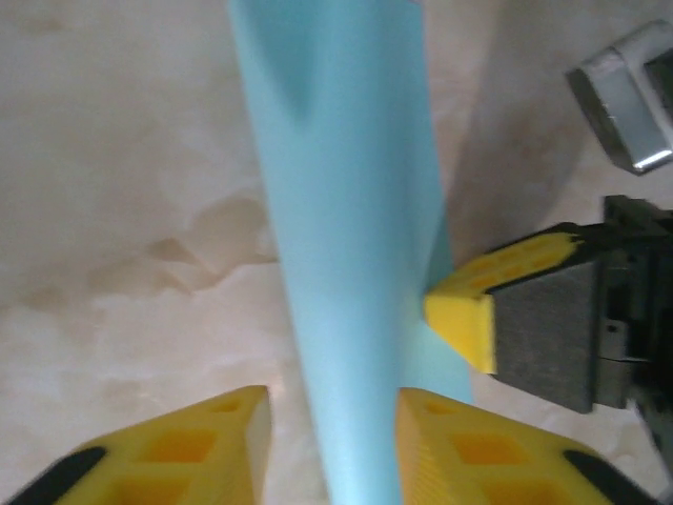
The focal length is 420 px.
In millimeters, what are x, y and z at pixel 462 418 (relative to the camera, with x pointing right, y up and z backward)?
(24, -30, -75)

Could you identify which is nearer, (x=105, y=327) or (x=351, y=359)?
(x=105, y=327)

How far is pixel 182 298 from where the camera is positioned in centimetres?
13.7

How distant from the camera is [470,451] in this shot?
7.3cm

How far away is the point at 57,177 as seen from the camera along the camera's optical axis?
4.60 inches

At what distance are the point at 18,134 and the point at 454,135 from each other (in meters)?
0.156

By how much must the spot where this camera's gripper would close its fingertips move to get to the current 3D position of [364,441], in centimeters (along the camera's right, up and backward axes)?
(1.4, -4.5, -8.2)

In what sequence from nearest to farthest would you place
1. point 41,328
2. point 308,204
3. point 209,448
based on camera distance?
1. point 209,448
2. point 41,328
3. point 308,204

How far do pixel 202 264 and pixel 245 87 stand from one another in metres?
0.060

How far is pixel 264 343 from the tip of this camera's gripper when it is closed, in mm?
64

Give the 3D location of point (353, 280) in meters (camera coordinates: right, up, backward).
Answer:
(0.010, -0.010, -0.164)

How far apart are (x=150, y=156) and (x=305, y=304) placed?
7.4 cm

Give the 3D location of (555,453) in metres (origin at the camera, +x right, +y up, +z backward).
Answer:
(0.035, -0.031, -0.063)

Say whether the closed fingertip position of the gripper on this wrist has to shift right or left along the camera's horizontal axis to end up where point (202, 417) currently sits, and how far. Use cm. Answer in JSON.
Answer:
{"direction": "left", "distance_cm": 2.4}

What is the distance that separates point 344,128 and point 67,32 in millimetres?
89

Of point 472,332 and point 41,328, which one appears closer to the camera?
point 41,328

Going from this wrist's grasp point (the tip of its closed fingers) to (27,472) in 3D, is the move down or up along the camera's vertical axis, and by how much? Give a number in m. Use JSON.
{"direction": "down", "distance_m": 0.031}

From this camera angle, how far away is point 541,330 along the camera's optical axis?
0.467 ft

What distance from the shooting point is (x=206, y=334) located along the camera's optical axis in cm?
14.2

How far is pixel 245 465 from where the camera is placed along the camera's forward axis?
67 mm

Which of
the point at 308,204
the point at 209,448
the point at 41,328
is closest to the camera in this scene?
the point at 209,448

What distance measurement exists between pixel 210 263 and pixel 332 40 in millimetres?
89

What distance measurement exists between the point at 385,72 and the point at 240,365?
0.123 meters

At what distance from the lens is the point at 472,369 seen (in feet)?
0.668

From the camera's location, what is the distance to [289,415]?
161mm

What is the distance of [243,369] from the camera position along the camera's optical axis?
0.150 meters

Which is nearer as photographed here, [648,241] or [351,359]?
[648,241]
